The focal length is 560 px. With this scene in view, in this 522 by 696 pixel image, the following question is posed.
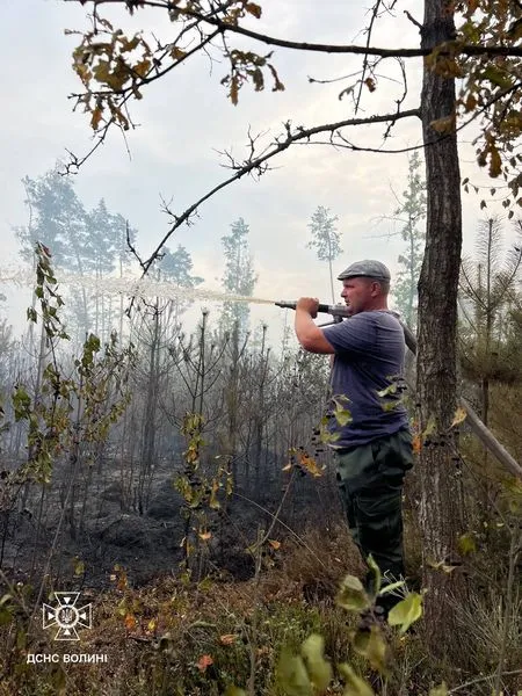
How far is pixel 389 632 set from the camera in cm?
246

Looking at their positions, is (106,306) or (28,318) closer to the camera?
(28,318)

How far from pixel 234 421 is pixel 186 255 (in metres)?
45.8

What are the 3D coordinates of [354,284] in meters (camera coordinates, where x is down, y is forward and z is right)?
(-0.37, 3.26, 0.54)

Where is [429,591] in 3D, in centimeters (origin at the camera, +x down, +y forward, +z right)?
(118, 272, 82)

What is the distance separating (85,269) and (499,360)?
48.9 meters

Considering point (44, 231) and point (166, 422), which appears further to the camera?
point (44, 231)

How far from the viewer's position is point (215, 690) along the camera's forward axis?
91.4 inches

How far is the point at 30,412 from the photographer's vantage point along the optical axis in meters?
2.67

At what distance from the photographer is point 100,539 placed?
7.04m

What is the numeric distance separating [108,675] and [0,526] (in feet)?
14.7

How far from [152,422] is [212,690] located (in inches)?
312

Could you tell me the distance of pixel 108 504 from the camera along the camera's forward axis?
8945 mm

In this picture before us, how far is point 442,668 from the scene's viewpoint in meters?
2.32

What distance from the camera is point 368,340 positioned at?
306 cm

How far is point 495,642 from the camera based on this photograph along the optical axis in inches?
89.0

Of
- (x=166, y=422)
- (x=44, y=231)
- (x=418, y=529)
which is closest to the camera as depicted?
(x=418, y=529)

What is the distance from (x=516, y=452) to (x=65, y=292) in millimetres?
61210

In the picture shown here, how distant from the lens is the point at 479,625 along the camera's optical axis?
2463mm

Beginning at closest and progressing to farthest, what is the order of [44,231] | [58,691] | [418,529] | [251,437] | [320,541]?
[58,691]
[418,529]
[320,541]
[251,437]
[44,231]

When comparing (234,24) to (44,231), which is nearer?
(234,24)

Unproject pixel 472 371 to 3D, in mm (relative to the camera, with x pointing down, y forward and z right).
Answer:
(206, 4863, 1832)

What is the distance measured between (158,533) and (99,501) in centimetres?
190
